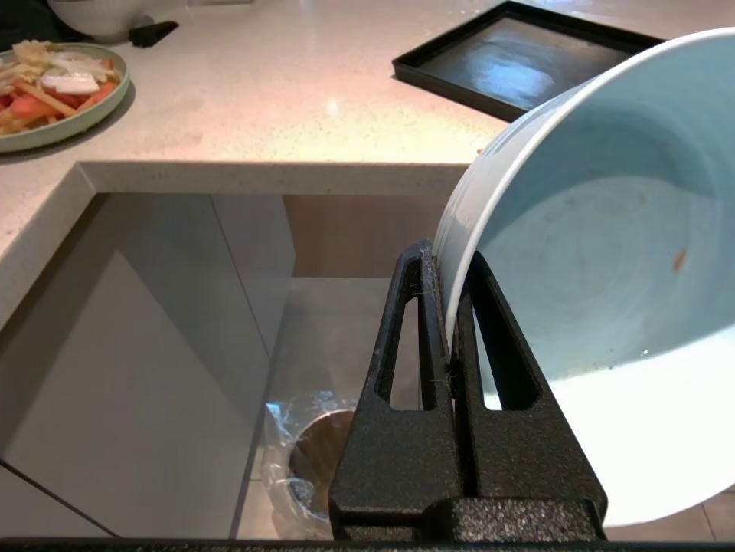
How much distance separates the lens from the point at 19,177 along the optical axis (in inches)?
18.52

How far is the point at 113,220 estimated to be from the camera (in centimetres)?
56.8

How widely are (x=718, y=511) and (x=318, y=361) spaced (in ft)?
3.120

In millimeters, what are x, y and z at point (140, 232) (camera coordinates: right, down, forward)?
(-274, -52, 623)

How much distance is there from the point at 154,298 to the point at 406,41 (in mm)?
461

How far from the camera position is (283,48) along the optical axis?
25.05 inches

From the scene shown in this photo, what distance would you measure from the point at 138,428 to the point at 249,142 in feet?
1.238

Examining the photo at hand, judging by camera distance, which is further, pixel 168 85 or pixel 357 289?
pixel 357 289

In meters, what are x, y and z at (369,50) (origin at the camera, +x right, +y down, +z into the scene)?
(0.002, -0.279, 0.626)

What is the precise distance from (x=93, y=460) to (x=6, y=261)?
0.243 m

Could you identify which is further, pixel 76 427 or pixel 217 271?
pixel 217 271

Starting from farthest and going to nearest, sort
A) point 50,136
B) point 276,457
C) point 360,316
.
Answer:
1. point 360,316
2. point 276,457
3. point 50,136

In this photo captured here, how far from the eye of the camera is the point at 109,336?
1.838 feet

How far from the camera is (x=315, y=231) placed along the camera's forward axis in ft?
5.321

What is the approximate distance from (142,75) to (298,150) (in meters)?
0.255

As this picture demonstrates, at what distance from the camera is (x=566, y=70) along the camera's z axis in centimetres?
57.3

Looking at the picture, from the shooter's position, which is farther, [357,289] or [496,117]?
[357,289]

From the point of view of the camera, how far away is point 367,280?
1.476m

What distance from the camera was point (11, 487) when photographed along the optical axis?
16.78 inches

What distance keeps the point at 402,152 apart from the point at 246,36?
33.0cm

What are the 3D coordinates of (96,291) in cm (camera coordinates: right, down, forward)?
(-28.3, 1.7, 53.8)

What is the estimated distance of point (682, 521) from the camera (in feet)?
3.207

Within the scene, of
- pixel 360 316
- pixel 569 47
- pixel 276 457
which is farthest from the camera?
pixel 360 316
